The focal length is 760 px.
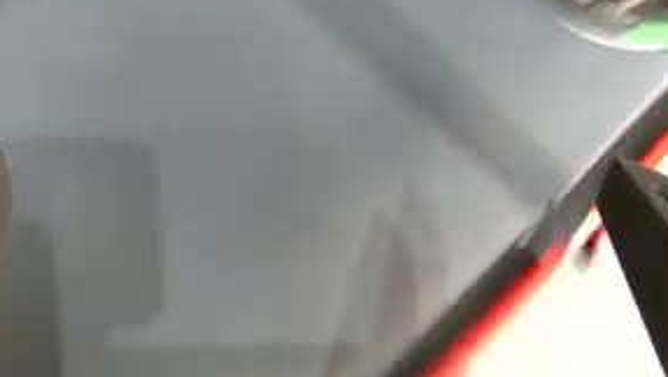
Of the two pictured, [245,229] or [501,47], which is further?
[501,47]

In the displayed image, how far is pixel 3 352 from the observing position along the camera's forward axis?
0.158 m

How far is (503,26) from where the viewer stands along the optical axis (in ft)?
0.730

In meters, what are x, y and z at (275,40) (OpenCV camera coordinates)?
(-0.016, -0.039, 0.205)

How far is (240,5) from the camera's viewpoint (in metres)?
0.208

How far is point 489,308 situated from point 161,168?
0.087 m

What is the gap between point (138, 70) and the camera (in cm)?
19.3

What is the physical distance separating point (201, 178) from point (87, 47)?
0.046 m

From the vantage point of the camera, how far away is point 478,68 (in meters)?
0.215

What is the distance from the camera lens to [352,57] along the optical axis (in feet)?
0.683

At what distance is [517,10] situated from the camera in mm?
226

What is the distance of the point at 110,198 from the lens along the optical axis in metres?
0.177

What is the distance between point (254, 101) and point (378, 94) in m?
0.033

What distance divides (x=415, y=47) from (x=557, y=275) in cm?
7.2

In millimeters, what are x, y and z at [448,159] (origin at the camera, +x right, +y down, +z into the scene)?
(28, -7, 201)

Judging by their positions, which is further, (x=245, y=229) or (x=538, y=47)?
(x=538, y=47)

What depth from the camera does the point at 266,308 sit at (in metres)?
0.175

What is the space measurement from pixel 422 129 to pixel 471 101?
0.66 inches

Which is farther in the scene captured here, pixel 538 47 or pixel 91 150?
pixel 538 47

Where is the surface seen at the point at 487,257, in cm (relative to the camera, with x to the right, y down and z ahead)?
(3.7, 1.7, 19.2)

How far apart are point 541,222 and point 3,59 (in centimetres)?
14.1
